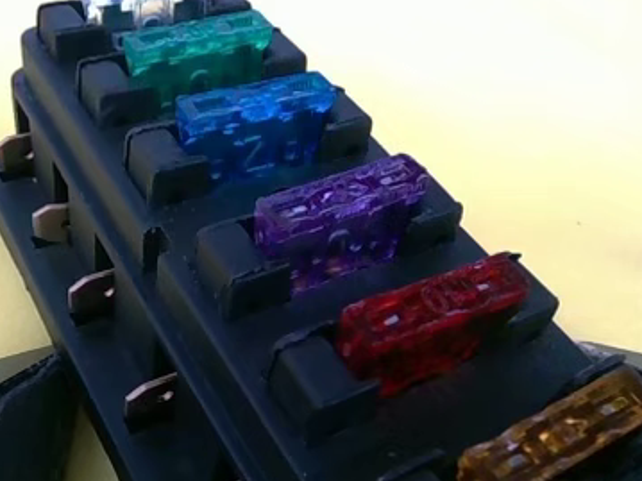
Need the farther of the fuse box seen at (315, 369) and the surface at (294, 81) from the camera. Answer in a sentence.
As for the fuse box seen at (315, 369) and the surface at (294, 81), the farther away is the surface at (294, 81).

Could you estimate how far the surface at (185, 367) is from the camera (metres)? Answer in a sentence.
Measured from the camera, the surface at (185, 367) is 0.078 metres away.

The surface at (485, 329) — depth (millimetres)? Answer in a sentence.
Looking through the camera, the surface at (485, 329) is about 78 millimetres away.

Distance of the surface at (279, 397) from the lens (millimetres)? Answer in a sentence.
From the viewpoint of this photo, the surface at (279, 397) is 70 millimetres away.

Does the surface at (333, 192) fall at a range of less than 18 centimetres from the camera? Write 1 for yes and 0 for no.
1

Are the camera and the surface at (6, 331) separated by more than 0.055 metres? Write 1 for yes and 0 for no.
1

